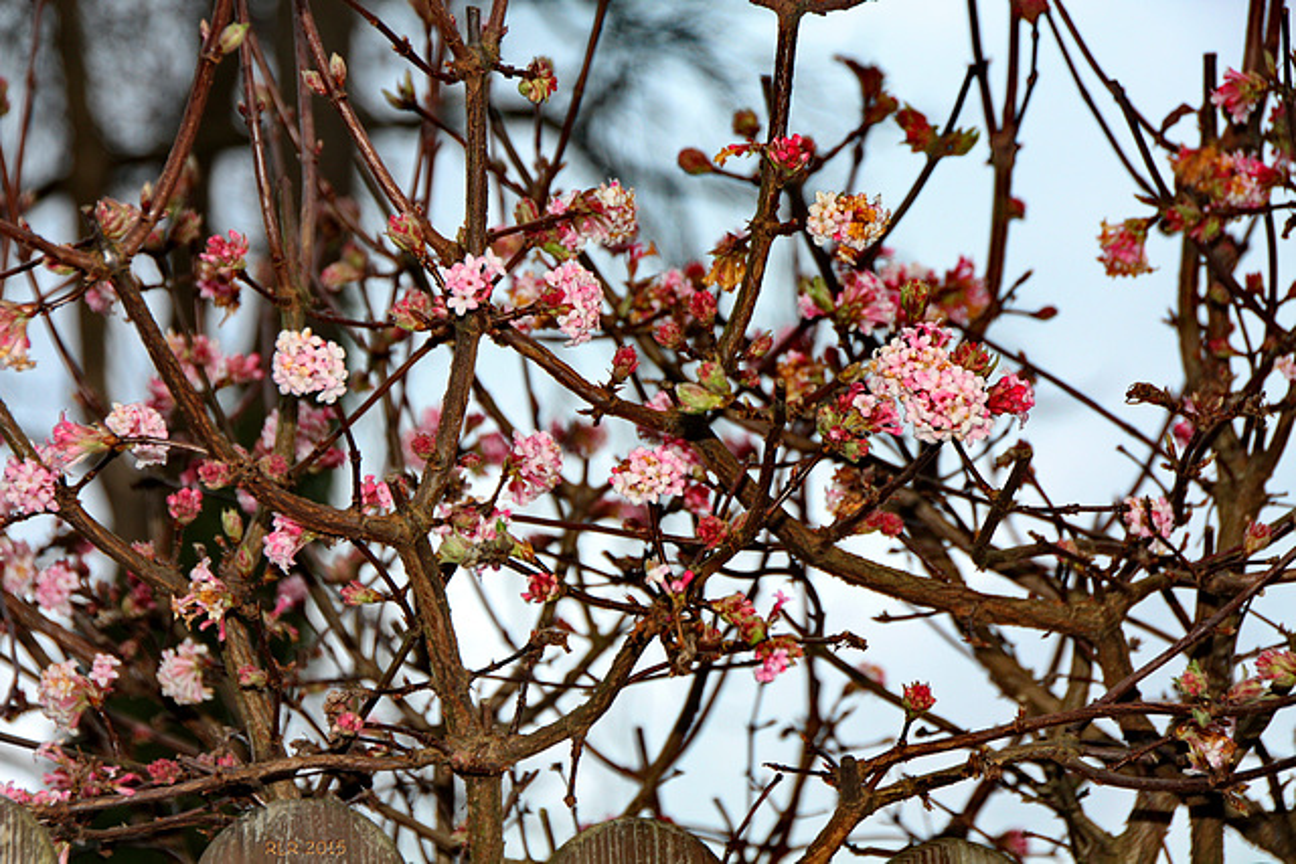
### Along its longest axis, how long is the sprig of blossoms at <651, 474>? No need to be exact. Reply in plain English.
Measured along its longest side, the sprig of blossoms at <651, 474> is about 4 cm.

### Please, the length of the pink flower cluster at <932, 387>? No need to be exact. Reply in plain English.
The true length of the pink flower cluster at <932, 387>, not its pixel size, is 6 cm.

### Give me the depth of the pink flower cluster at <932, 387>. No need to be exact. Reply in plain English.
From the look of it, the pink flower cluster at <932, 387> is 89 cm from the camera.

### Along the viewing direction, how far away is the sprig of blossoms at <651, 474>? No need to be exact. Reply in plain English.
The sprig of blossoms at <651, 474> lies at roughly 97 cm from the camera.

